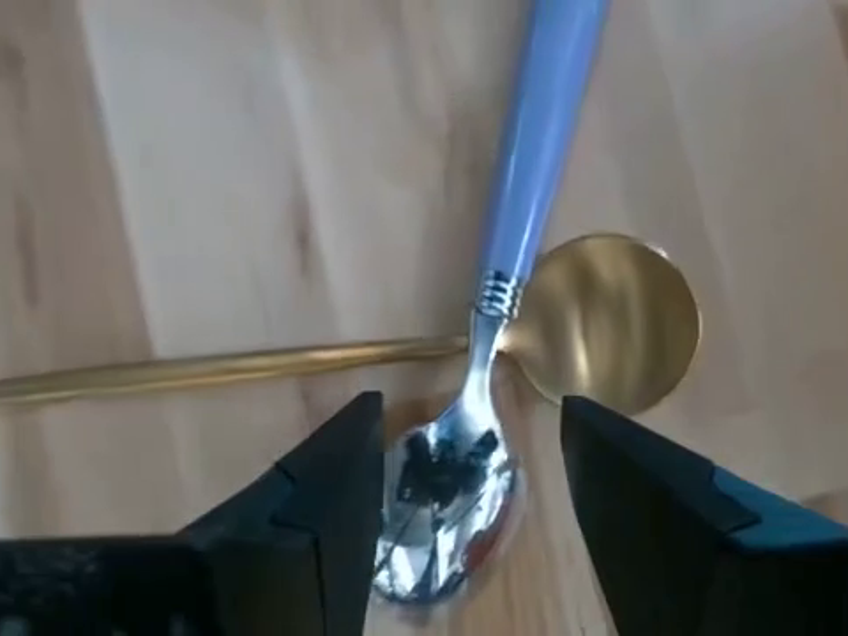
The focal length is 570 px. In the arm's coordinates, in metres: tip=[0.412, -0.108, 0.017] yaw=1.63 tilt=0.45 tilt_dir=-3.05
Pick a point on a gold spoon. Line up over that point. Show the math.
Gold spoon: at (605, 329)
Spot straight below the gripper: (483, 409)
Offset right in the picture ≈ 0.028 m
Offset up in the picture ≈ 0.017 m
Picture right, in the arm's axes = (cos(yaw), sin(yaw)) = (cos(1.63), sin(1.63)) = (-0.059, 0.998)
Picture up, in the arm's axes = (-sin(yaw), cos(yaw)) = (-0.998, -0.059)
Move = offset right * picture right + offset up * picture up = 0.028 * (-0.059, 0.998) + 0.017 * (-0.998, -0.059) = (-0.019, 0.027) m
New position = tip + move = (0.412, -0.108) + (-0.019, 0.027) = (0.393, -0.081) m
Distance to move = sqrt((-0.019)^2 + 0.027^2) = 0.033 m
Lined up before moving (within 0.02 m)? 0.033 >= 0.02, so no
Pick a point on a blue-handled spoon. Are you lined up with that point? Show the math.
Blue-handled spoon: at (451, 486)
Spot straight below the gripper: (483, 409)
Offset right in the picture ≈ -0.007 m
Offset up in the picture ≈ -0.018 m
Picture right, in the arm's axes = (cos(yaw), sin(yaw)) = (cos(1.63), sin(1.63)) = (-0.059, 0.998)
Picture up, in the arm's axes = (-sin(yaw), cos(yaw)) = (-0.998, -0.059)
Move = offset right * picture right + offset up * picture up = -0.007 * (-0.059, 0.998) + (-0.018) * (-0.998, -0.059) = (0.018, -0.006) m
New position = tip + move = (0.412, -0.108) + (0.018, -0.006) = (0.430, -0.114) m
Distance to move = sqrt(0.018^2 + (-0.006)^2) = 0.019 m
Lined up (within 0.02 m)? 0.019 < 0.02, so yes
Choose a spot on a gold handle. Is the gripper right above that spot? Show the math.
Gold handle: at (216, 370)
Spot straight below the gripper: (483, 409)
Offset right in the picture ≈ -0.063 m
Offset up in the picture ≈ 0.008 m
Picture right, in the arm's axes = (cos(yaw), sin(yaw)) = (cos(1.63), sin(1.63)) = (-0.059, 0.998)
Picture up, in the arm's axes = (-sin(yaw), cos(yaw)) = (-0.998, -0.059)
Move = offset right * picture right + offset up * picture up = -0.063 * (-0.059, 0.998) + 0.008 * (-0.998, -0.059) = (-0.004, -0.063) m
New position = tip + move = (0.412, -0.108) + (-0.004, -0.063) = (0.408, -0.171) m
Distance to move = sqrt((-0.004)^2 + (-0.063)^2) = 0.063 m
Lined up (within 0.02 m)? 0.063 >= 0.02, so no
